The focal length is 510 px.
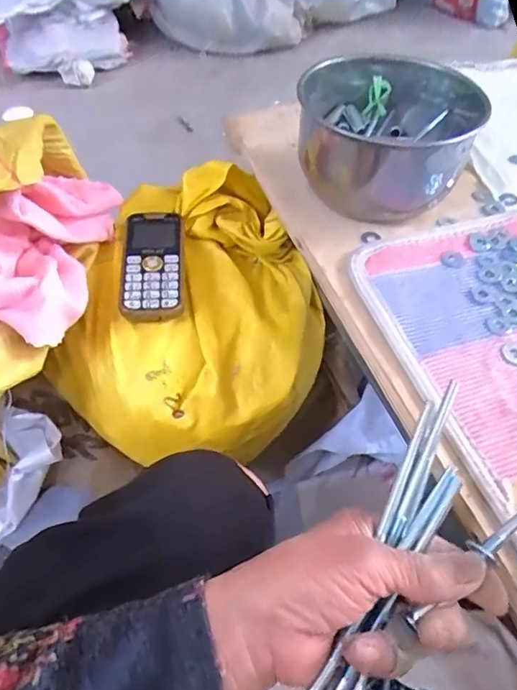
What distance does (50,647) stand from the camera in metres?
0.253

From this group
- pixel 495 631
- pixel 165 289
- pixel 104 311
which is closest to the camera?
pixel 495 631

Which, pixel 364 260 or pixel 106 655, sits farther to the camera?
pixel 364 260

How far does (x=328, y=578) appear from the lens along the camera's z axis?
24.2 centimetres

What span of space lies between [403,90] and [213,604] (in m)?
0.502

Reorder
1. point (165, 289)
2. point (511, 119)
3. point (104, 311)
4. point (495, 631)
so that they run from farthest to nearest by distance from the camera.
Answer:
point (511, 119), point (104, 311), point (165, 289), point (495, 631)

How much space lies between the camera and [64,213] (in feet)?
1.598

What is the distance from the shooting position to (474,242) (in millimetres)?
465

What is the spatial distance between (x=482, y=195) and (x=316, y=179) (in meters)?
0.179

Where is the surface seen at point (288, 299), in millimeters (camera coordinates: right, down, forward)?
(32, -48, 542)

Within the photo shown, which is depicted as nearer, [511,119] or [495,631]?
[495,631]

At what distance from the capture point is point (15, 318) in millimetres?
425

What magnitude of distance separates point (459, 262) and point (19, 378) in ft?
1.275

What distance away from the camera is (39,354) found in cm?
43.5

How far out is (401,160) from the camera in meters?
0.440

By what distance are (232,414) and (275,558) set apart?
0.208 metres

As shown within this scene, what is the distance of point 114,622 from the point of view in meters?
0.257

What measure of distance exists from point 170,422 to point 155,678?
23.3cm

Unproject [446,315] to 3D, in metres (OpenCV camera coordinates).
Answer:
(0.149, -0.023, 0.405)

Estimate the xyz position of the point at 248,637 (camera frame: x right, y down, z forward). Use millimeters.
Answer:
(-5, 140, 246)

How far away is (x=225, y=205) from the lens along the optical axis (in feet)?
1.791

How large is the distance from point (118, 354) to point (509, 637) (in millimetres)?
382

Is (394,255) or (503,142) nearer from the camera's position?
(394,255)
